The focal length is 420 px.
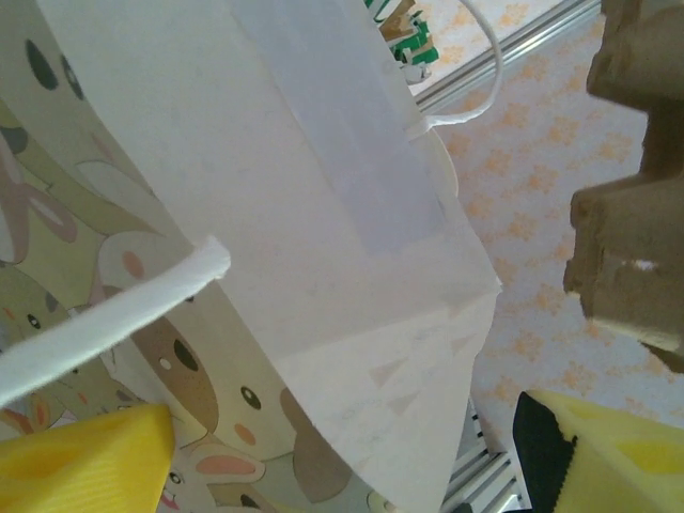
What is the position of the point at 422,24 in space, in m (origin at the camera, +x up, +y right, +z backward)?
(0.244, 0.090, -0.437)

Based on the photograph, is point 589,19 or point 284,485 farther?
point 589,19

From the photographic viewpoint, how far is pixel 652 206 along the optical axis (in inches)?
7.24

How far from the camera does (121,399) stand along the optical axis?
101 millimetres

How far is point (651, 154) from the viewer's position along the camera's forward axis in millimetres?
215

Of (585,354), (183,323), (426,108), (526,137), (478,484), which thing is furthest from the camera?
(426,108)

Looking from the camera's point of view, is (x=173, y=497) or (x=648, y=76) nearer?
(x=173, y=497)

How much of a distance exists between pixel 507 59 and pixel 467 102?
0.347ft

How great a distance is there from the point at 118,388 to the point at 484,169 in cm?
85.9

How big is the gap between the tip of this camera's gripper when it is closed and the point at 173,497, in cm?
5.4

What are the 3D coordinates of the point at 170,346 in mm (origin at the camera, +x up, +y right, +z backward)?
(-18, -33, -83)

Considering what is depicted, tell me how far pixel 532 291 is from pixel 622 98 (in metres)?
0.641

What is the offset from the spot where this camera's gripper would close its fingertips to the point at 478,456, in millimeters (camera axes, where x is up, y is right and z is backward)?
(-305, 240, -619)

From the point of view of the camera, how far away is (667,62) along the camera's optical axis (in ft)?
0.546

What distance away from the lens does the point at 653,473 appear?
58 mm

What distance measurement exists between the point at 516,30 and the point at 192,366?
924 millimetres

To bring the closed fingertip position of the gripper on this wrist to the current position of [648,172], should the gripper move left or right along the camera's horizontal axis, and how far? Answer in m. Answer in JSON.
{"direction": "right", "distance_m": 0.160}

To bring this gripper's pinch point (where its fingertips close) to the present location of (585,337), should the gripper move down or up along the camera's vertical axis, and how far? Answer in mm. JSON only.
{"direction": "down", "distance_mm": 102}

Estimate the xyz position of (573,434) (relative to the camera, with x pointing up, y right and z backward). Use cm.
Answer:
(-3.0, 4.0, -7.0)

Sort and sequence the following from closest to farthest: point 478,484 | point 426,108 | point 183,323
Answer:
1. point 183,323
2. point 478,484
3. point 426,108

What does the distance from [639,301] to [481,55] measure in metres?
0.793

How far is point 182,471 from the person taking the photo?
0.333 ft

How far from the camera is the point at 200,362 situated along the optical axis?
82mm

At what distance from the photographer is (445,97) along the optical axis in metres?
0.897

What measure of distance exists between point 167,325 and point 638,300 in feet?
0.666

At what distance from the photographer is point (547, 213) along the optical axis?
2.537 ft

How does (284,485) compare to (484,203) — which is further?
(484,203)
